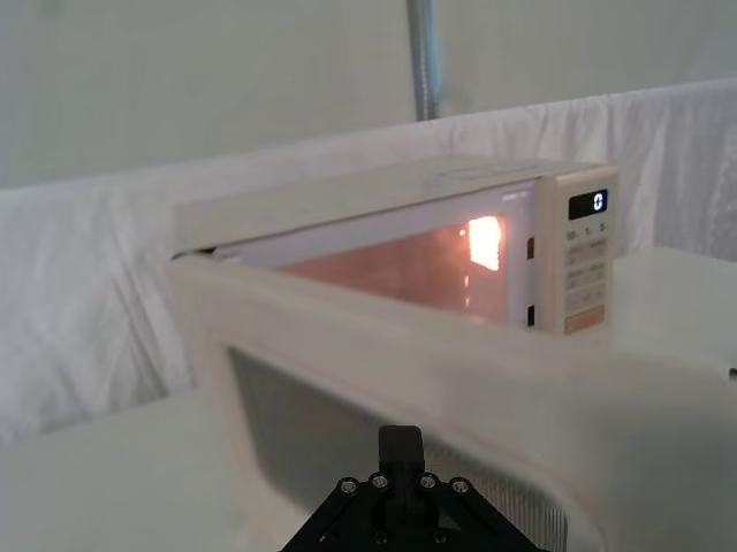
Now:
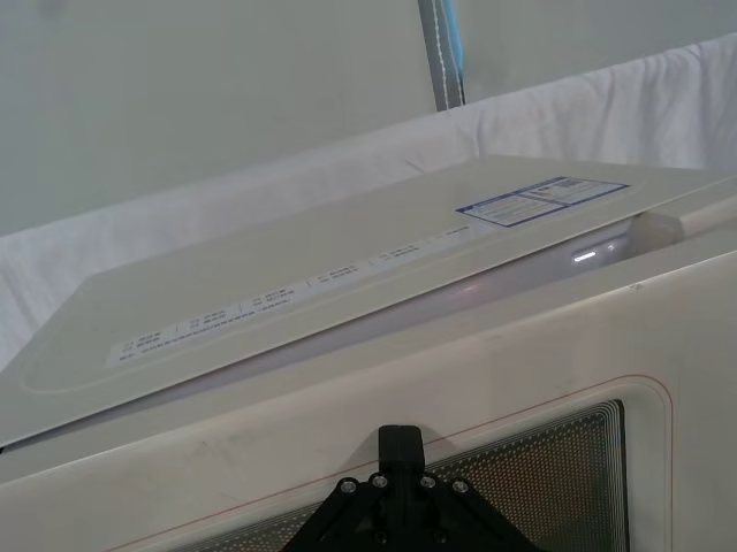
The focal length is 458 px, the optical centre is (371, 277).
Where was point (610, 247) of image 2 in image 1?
[523, 194]
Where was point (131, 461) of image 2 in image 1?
[294, 244]
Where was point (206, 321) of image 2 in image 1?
[297, 211]
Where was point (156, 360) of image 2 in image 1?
[278, 221]
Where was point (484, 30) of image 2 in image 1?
[457, 65]
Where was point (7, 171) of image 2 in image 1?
[74, 130]
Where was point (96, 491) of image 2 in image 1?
[275, 257]
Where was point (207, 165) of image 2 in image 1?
[234, 143]
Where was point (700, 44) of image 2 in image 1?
[610, 95]
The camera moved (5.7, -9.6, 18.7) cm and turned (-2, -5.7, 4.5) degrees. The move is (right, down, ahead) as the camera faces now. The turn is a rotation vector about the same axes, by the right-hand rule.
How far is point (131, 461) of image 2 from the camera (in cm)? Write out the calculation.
Match in image 1: (294, 244)
Lens distortion: small
Without the rotation = (294, 244) rotated by (2, 5.7, -4.5) degrees = (337, 233)
Shift in y = 233 - 461 = -228 px
Pixels from centre = 233 - 277 = -44 px
Depth = (focal length * move down - pixels from centre * move ahead) / shift = (458 * (-9.6) - (-44) * 18.7) / (-228) = (-4396.8 - (-822.8)) / (-228) = -3574 / (-228) = 15.7 cm
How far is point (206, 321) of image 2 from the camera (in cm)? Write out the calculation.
Match in image 1: (297, 211)
Lens distortion: small
Without the rotation = (297, 211) rotated by (2, 5.7, -4.5) degrees = (337, 200)
Shift in x = 337 - 206 = 131 px
Pixels from centre = 337 - 371 = -34 px
Depth = (focal length * move right - pixels from centre * move ahead) / shift = (458 * 5.7 - (-34) * 18.7) / 131 = (2610.6 - (-635.8)) / 131 = 3246.4 / 131 = 24.8 cm
